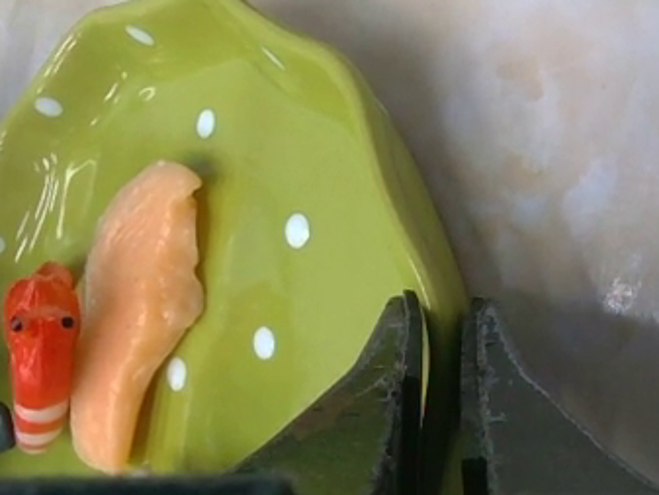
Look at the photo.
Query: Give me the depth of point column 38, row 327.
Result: The distance from the camera to point column 38, row 327 comes out to 21.4 centimeters.
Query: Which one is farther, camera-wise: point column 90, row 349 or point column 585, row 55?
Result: Seen from the camera, of point column 90, row 349 and point column 585, row 55 the further one is point column 90, row 349.
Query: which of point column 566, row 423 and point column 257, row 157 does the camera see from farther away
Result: In this photo, of point column 566, row 423 and point column 257, row 157, the more distant one is point column 257, row 157.
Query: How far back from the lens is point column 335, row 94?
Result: Relative to the camera, point column 335, row 94 sits at a depth of 16.5 centimeters.
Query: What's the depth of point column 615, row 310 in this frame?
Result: Measured from the camera, point column 615, row 310 is 13.6 centimeters away.
